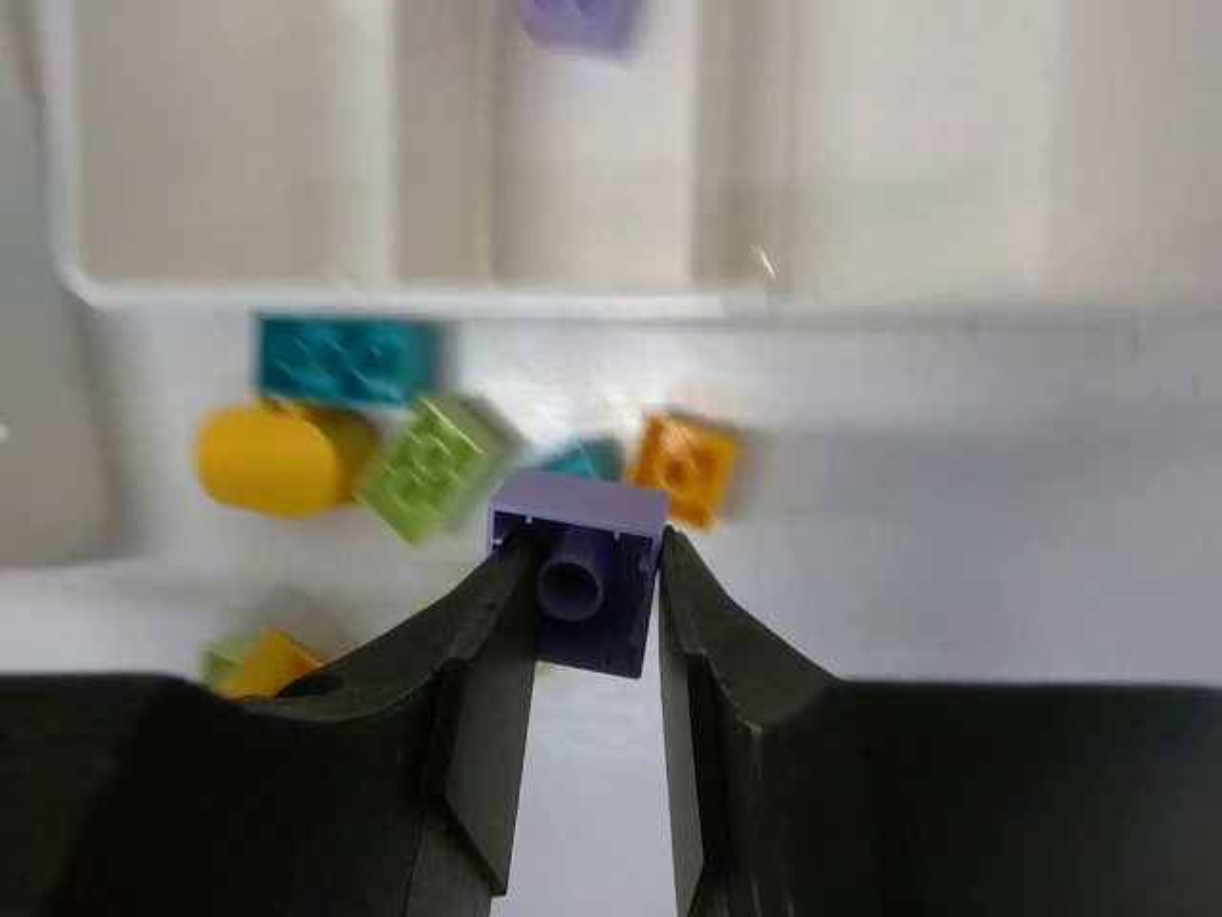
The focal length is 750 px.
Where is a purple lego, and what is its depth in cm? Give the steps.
Position in the image: (604, 526)
Opposite edges: (553, 662), (584, 478)
Apparent size = √((584 − 553)² + (662 − 478)²) = 187 px
Physical size ≈ 3.6 cm
Distance from the camera = focal length × physical size ÷ apparent size = 750 × 3.6 ÷ 187 = 14.4 cm
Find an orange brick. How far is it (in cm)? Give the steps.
Position in the image: (684, 457)
Opposite edges: (637, 451), (726, 486)
Apparent size = √((726 − 637)² + (486 − 451)²) = 96 px
Physical size ≈ 3.1 cm
Distance from the camera = focal length × physical size ÷ apparent size = 750 × 3.1 ÷ 96 = 24.2 cm
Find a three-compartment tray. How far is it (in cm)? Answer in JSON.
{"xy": [778, 157], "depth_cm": 24.7}
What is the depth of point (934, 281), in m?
0.240
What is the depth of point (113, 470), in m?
0.328
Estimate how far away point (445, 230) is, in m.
0.251
